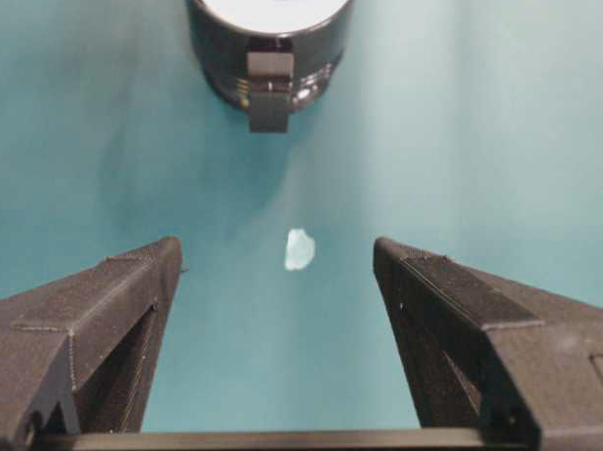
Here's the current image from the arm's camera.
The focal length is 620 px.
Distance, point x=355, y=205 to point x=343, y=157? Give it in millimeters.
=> About 23 millimeters, straight-line.
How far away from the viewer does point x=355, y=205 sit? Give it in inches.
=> Point x=355, y=205 sits about 10.7 inches away.
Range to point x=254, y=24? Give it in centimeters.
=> Looks like 21.4 centimeters.
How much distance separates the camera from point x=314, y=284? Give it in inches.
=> 10.2 inches or so.
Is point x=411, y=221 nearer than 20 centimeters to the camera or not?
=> nope
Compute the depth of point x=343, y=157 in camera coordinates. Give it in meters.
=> Maybe 0.279 meters.
